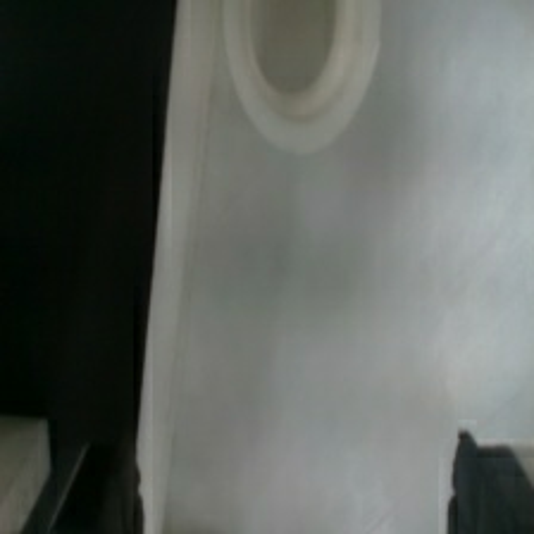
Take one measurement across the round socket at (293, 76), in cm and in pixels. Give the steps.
Real size ≈ 4.0 cm
Edges: (232, 76), (370, 76)
Size in pixels = 370 - 232 = 138 px
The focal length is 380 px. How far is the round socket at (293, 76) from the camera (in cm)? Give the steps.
Depth = focal length × real size / size in pixels = 380 × 4.0 / 138 = 11.0 cm
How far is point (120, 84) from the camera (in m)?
0.108
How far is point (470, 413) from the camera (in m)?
0.127
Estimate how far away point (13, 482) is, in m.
0.114
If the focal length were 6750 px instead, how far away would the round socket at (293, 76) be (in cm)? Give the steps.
Depth = focal length × real size / size in pixels = 6750 × 4.0 / 138 = 195.7 cm
